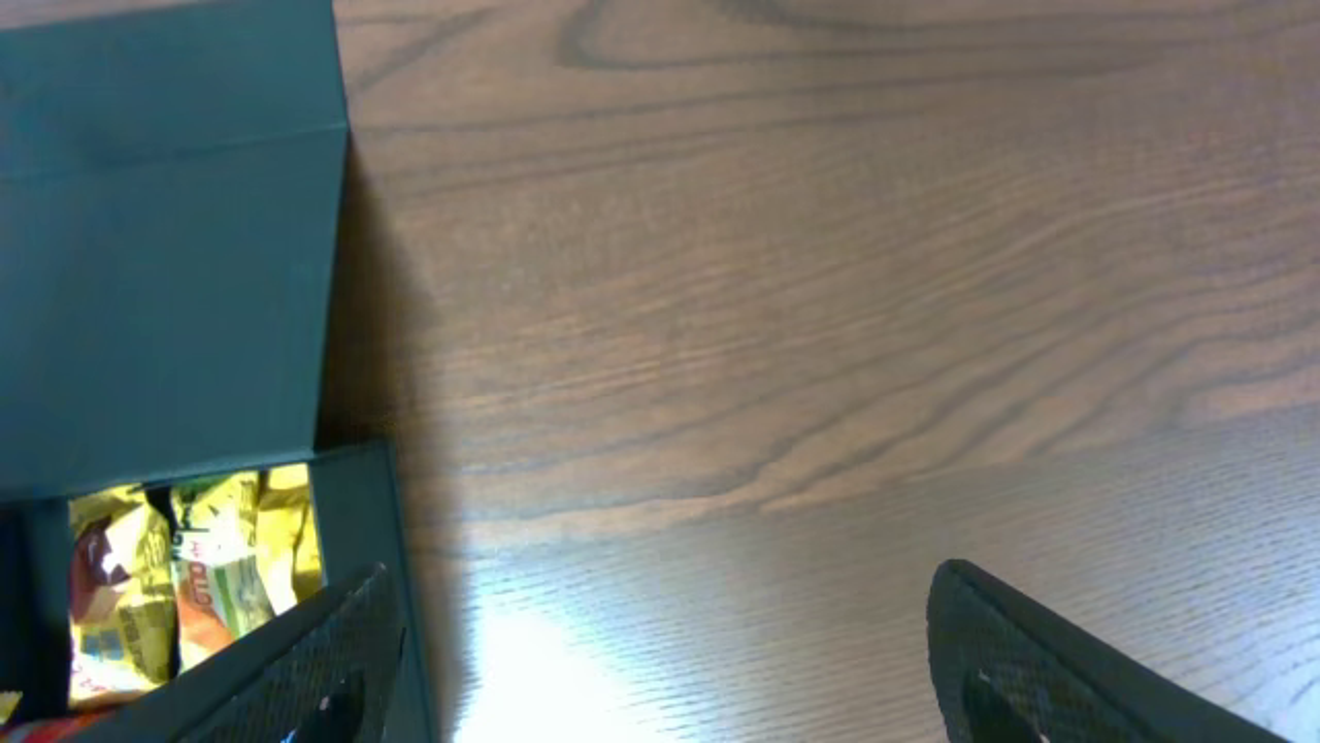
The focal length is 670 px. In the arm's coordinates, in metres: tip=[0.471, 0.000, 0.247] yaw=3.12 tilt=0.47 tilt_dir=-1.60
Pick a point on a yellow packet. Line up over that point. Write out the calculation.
Yellow packet: at (213, 558)
Going straight down, the gripper lands at: (653, 454)
Error right in the image ≈ -0.208 m
Error up in the image ≈ -0.049 m
Image right, in the arm's axes = (cos(yaw), sin(yaw)) = (cos(3.12), sin(3.12)) = (-1.000, 0.022)
Image up, in the arm's axes = (-sin(yaw), cos(yaw)) = (-0.022, -1.000)
Move = error right × image right + error up × image up = -0.208 × (-1.000, 0.022) + (-0.049) × (-0.022, -1.000) = (0.209, 0.044) m
New position = tip + move = (0.471, 0.000) + (0.209, 0.044) = (0.680, 0.044) m
Length of the move = √(0.209² + 0.044²) = 0.214 m
Lined up before the move (within 0.02 m)? 0.214 ≥ 0.02, so no
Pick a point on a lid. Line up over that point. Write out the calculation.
Lid: at (176, 120)
Going straight down, the gripper lands at: (653, 454)
Error right in the image ≈ -0.252 m
Error up in the image ≈ 0.172 m
Image right, in the arm's axes = (cos(yaw), sin(yaw)) = (cos(3.12), sin(3.12)) = (-1.000, 0.022)
Image up, in the arm's axes = (-sin(yaw), cos(yaw)) = (-0.022, -1.000)
Move = error right × image right + error up × image up = -0.252 × (-1.000, 0.022) + 0.172 × (-0.022, -1.000) = (0.248, -0.178) m
New position = tip + move = (0.471, 0.000) + (0.248, -0.178) = (0.719, -0.178) m
Length of the move = √(0.248² + (-0.178)²) = 0.305 m
Lined up before the move (within 0.02 m)? 0.305 ≥ 0.02, so no
